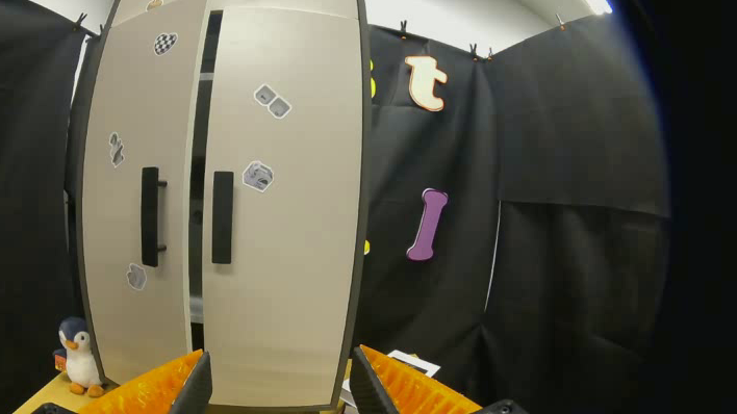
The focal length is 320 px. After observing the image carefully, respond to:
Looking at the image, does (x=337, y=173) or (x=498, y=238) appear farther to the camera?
(x=498, y=238)

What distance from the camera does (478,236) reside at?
1147mm

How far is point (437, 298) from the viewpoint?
112.1 cm

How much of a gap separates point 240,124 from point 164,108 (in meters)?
0.14

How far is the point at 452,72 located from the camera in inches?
43.93

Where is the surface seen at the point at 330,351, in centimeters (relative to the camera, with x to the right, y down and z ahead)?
(-5.3, 28.1, 49.3)

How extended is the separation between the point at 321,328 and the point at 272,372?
12.9 centimetres

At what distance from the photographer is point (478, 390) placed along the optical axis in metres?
1.07

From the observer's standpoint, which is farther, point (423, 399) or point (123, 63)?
point (123, 63)

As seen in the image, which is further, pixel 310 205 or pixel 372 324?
pixel 372 324

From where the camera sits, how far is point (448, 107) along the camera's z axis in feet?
3.63

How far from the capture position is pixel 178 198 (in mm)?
412

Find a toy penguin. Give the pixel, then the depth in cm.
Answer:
[81,358], 40.0 cm

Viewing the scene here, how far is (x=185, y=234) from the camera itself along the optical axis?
0.41m

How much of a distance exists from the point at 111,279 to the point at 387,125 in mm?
927

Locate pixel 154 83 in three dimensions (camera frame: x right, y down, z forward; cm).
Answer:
(-33.8, -26.4, 40.8)

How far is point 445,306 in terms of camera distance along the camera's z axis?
44.48 inches

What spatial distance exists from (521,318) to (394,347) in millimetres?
524
